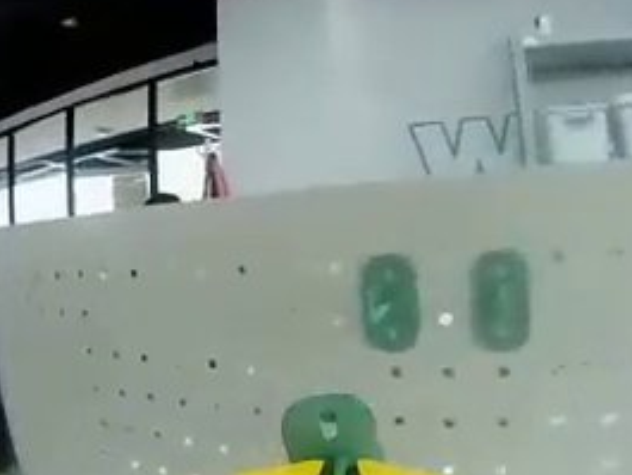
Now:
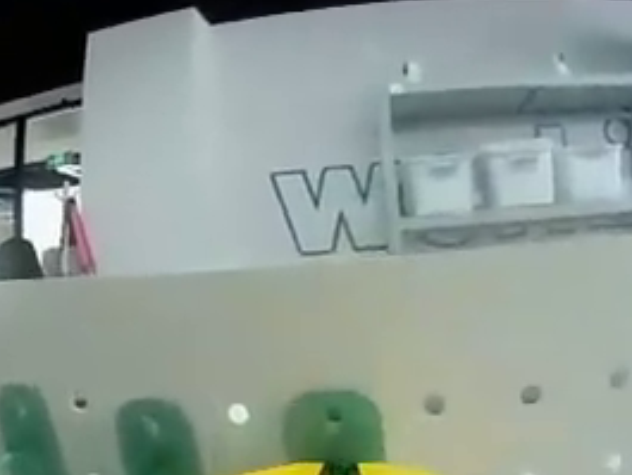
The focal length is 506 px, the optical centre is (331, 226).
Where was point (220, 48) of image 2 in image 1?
[353, 6]
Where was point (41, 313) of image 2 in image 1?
[412, 197]
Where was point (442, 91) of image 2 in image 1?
[570, 44]
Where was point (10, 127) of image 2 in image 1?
[142, 90]
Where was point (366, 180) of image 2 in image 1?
[501, 130]
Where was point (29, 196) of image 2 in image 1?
[165, 155]
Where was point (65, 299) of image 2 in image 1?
[433, 186]
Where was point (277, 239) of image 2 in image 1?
hidden
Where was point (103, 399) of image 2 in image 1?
[460, 251]
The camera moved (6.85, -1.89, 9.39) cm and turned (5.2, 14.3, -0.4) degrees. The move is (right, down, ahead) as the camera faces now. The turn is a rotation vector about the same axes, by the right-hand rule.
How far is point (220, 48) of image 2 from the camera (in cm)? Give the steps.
In image 1: (353, 6)
Lens distortion: too large to triangulate
Estimated depth ≈ 281.6 cm
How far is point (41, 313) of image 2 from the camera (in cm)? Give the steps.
In image 1: (412, 197)
Lens distortion: too large to triangulate
Estimated depth ≈ 13.5 cm
